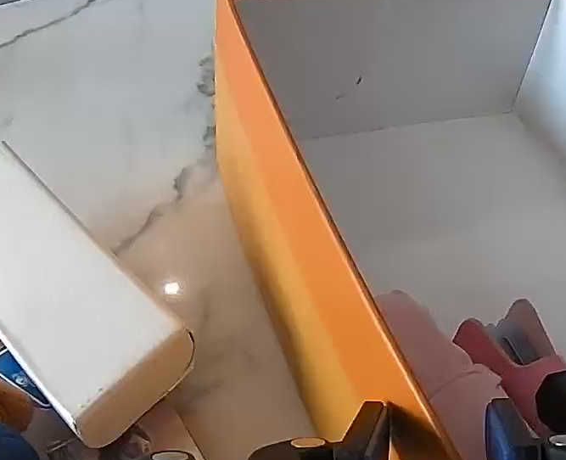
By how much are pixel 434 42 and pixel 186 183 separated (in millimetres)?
167

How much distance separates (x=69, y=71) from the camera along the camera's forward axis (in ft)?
1.458

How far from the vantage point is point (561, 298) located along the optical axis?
307 millimetres

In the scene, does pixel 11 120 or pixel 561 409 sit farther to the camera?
pixel 11 120

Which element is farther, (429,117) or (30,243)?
(429,117)

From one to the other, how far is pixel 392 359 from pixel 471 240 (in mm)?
206

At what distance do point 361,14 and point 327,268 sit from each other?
204 millimetres

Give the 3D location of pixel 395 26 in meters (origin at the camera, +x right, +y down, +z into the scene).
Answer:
(0.060, -0.116, 0.344)

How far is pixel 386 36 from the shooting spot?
1.145ft

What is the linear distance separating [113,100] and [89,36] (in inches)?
3.97

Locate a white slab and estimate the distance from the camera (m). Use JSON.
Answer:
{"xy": [49, 282], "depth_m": 0.241}

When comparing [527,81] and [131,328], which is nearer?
[131,328]

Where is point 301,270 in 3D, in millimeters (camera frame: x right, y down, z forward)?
(6, 13, 213)

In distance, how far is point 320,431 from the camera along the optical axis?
248 mm

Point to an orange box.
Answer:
(288, 239)

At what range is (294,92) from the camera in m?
0.359

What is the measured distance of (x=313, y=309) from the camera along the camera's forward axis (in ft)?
0.679

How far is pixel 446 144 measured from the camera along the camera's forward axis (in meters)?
0.389

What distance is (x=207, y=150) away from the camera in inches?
15.11
